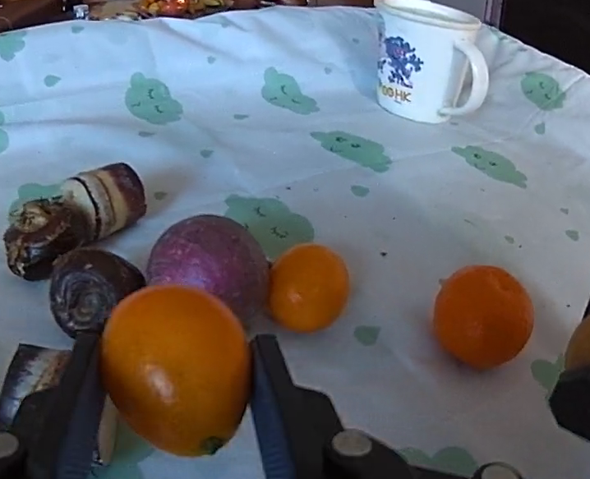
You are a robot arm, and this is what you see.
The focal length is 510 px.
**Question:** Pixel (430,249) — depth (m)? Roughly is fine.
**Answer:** 0.28 metres

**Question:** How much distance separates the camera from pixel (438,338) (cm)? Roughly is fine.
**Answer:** 21 centimetres

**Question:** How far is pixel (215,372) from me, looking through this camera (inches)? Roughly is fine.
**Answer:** 4 inches

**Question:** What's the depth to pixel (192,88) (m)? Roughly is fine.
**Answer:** 0.42 metres

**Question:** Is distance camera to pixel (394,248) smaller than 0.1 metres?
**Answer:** no

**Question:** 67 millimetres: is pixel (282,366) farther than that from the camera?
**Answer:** yes

